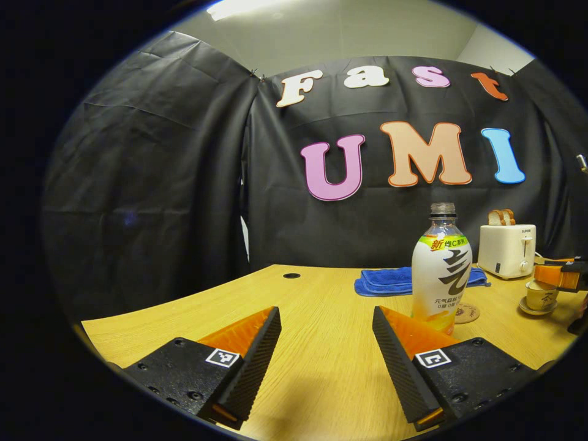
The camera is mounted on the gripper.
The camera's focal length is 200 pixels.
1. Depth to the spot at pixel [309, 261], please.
86.8 centimetres.
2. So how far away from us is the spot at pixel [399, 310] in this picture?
30.4 centimetres.
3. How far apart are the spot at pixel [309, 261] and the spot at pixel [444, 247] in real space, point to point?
75.9 centimetres.
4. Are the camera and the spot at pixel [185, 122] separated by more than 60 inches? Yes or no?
No.
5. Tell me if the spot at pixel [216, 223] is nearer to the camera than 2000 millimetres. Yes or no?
Yes.
